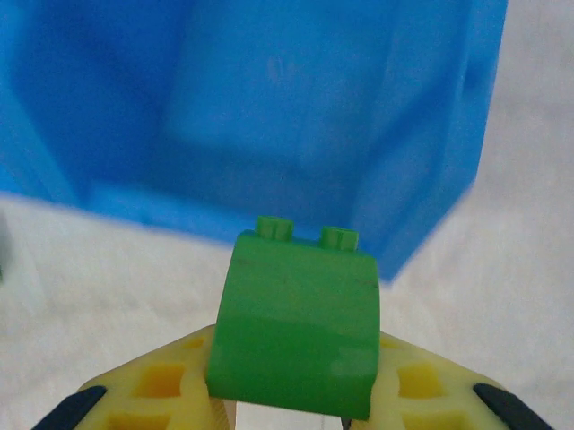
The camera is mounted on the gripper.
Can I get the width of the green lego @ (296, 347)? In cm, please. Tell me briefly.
Approximately 3.2 cm.
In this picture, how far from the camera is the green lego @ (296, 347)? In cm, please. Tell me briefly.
Close to 6.8 cm.
